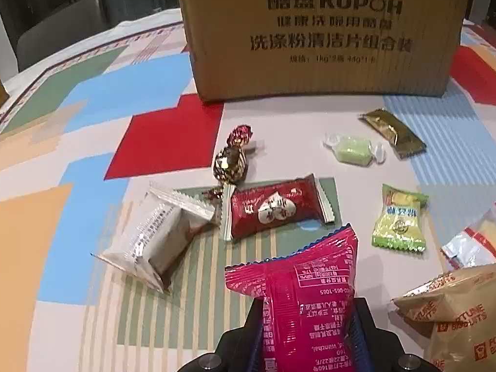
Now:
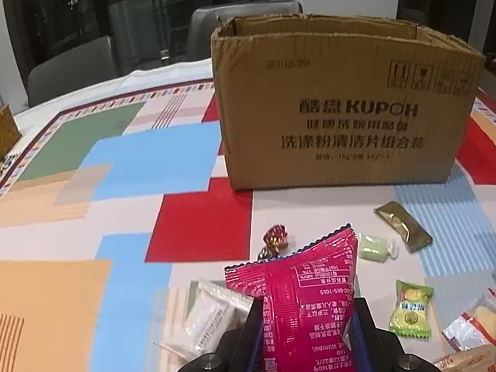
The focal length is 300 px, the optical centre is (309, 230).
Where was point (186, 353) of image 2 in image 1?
[123, 263]
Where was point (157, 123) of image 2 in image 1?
[137, 59]
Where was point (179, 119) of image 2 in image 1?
[159, 53]
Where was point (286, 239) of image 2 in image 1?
[253, 141]
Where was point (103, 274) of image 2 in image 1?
[63, 198]
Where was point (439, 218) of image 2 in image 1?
[434, 130]
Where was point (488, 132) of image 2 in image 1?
[490, 62]
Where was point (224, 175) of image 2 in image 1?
[194, 90]
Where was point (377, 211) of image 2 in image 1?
[361, 117]
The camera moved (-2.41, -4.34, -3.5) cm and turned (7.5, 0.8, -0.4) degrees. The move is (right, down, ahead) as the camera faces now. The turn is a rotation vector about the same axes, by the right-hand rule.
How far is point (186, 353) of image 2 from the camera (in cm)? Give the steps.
Same point in image 1: (123, 263)
Lens distortion: too large to triangulate
Depth by eye ≈ 16.6 cm
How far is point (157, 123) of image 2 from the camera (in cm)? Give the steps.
Same point in image 1: (137, 59)
Lens distortion: too large to triangulate
Depth by eye ≈ 39.5 cm
